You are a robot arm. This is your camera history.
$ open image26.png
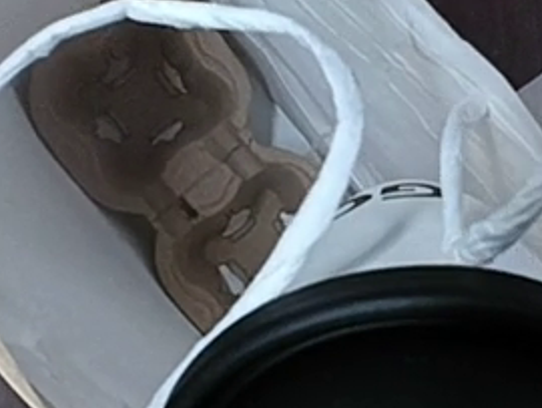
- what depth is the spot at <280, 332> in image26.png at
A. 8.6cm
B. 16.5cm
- A.
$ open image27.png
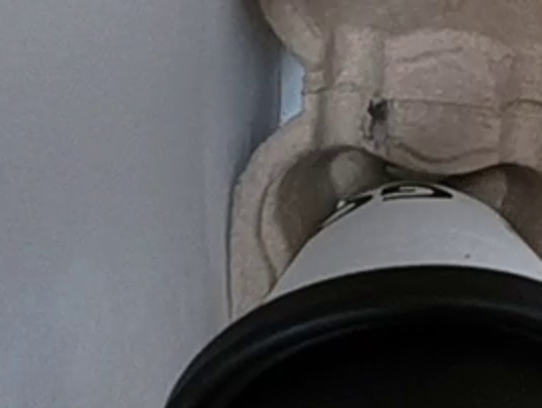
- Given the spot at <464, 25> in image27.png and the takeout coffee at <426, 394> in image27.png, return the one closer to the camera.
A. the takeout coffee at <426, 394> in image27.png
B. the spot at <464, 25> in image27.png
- A.
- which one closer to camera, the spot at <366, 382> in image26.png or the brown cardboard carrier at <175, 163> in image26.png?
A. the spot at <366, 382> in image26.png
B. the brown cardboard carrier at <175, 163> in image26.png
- A.
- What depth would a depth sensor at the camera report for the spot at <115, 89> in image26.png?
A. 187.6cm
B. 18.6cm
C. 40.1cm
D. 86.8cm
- C.
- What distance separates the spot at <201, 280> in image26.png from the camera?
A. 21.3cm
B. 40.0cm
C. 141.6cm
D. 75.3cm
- B.
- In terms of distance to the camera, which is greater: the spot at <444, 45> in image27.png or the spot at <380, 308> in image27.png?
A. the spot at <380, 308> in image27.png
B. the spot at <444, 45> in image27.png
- B.
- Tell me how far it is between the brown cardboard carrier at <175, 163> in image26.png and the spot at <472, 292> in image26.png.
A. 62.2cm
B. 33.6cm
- B.
